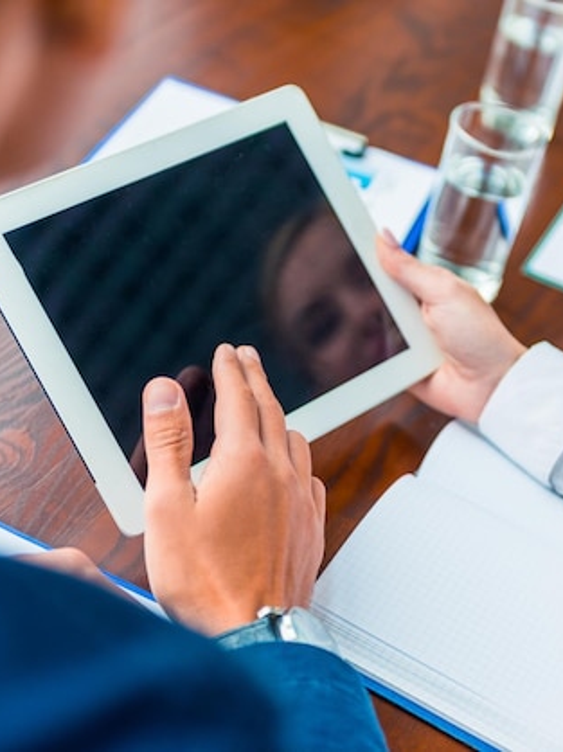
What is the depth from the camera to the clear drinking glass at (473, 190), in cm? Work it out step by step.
Opposite edges: (532, 113), (482, 297)
True span parallel to the image plane ≈ 17.1 cm
Span in pixels = √((532 − 482)² + (297 − 113)²) = 191 px
Focal length ≈ 1170 px
Distance = focal length × true span ÷ span in pixels = 1170 × 17.1 ÷ 191 = 104.7 cm
